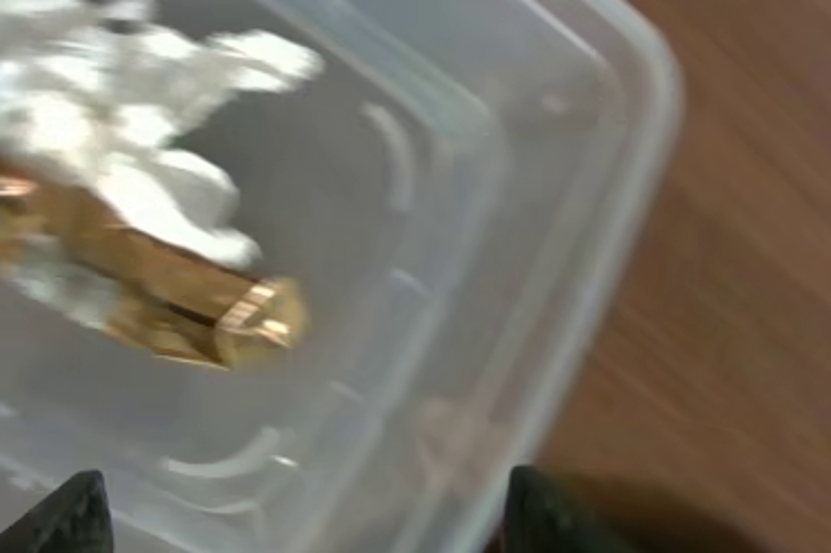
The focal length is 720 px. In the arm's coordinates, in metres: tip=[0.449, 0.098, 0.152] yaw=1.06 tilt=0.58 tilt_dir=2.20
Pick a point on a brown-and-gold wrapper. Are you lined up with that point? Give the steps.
Brown-and-gold wrapper: at (78, 256)
Where the gripper would land: (186, 379)
Offset right in the picture ≈ -0.036 m
Offset up in the picture ≈ 0.039 m
Picture right, in the arm's axes = (cos(yaw), sin(yaw)) = (cos(1.06), sin(1.06)) = (0.489, 0.872)
Picture up, in the arm's axes = (-sin(yaw), cos(yaw)) = (-0.872, 0.489)
Move = offset right · picture right + offset up · picture up = -0.036 · (0.489, 0.872) + 0.039 · (-0.872, 0.489) = (-0.052, -0.012) m
Target = tip + move = (0.449, 0.098) + (-0.052, -0.012) = (0.397, 0.086) m
Length of the move = √((-0.052)² + (-0.012)²) = 0.053 m
Lined up (within 0.02 m)? 0.053 ≥ 0.02, so no
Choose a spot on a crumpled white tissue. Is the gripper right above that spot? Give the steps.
Crumpled white tissue: at (116, 83)
Where the gripper would land: (186, 379)
Offset right in the picture ≈ -0.027 m
Offset up in the picture ≈ 0.089 m
Picture right, in the arm's axes = (cos(yaw), sin(yaw)) = (cos(1.06), sin(1.06)) = (0.489, 0.872)
Picture up, in the arm's axes = (-sin(yaw), cos(yaw)) = (-0.872, 0.489)
Move = offset right · picture right + offset up · picture up = -0.027 · (0.489, 0.872) + 0.089 · (-0.872, 0.489) = (-0.091, 0.020) m
Target = tip + move = (0.449, 0.098) + (-0.091, 0.020) = (0.358, 0.118) m
Length of the move = √((-0.091)² + 0.020²) = 0.093 m
Lined up (within 0.02 m)? 0.093 ≥ 0.02, so no
